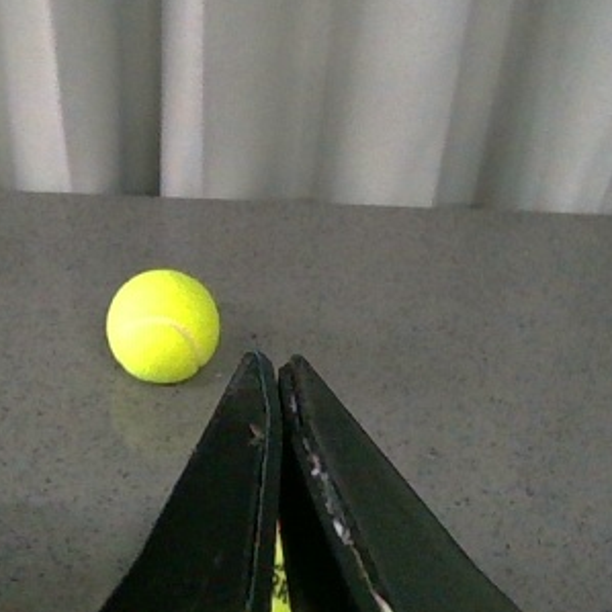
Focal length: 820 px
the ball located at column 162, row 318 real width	6.6 centimetres
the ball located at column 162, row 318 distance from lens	47.6 centimetres
